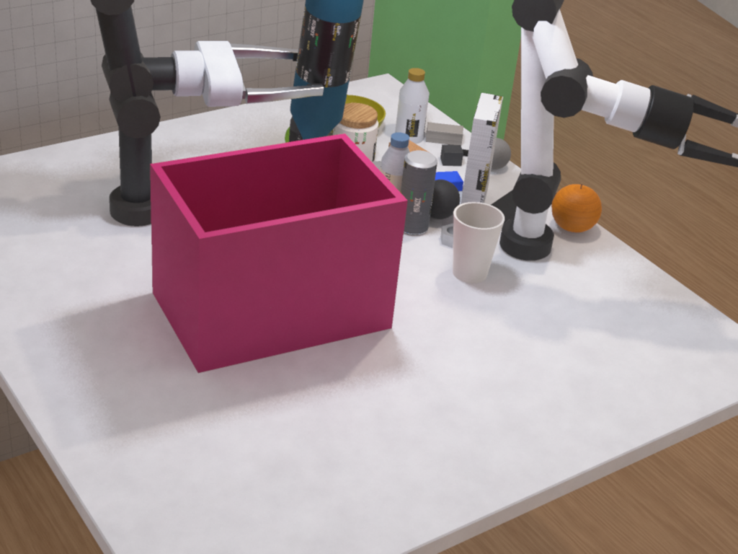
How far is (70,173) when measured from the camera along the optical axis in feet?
6.82

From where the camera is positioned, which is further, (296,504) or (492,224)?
(492,224)

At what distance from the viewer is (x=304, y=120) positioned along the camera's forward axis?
197.2 centimetres

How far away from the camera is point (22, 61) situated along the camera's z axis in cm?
213.5

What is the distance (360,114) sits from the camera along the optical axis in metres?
2.13

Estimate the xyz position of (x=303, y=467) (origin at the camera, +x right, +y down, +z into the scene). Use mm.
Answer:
(-82, 240, 1544)

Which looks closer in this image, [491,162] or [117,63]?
[117,63]

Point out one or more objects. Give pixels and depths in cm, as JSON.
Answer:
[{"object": "can", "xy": [418, 190], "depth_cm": 196.0}, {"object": "bottle", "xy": [325, 63], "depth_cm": 189.9}]

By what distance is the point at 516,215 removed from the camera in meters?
1.97

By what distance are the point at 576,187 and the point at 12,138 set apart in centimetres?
100.6

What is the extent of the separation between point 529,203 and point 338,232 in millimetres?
406

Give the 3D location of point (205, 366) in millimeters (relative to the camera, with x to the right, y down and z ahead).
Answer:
(-224, 122, 1676)

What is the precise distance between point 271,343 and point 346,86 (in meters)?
0.48

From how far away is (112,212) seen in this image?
6.440 ft

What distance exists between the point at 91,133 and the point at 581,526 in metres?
1.28

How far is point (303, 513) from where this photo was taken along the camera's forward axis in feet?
4.85

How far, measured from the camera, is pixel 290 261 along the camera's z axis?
1640 mm

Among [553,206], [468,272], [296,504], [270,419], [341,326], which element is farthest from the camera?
[553,206]
